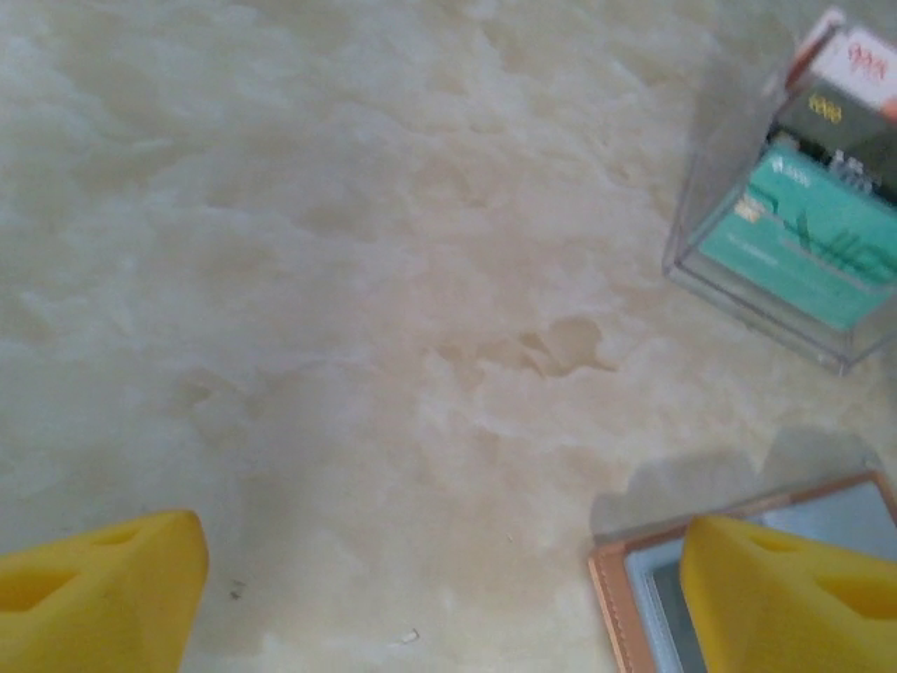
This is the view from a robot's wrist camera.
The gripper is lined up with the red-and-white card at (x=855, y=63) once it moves seven inches to the right and three inches up.
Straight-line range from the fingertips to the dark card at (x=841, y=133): eleven inches.
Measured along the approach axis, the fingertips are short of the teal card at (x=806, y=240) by seven inches.
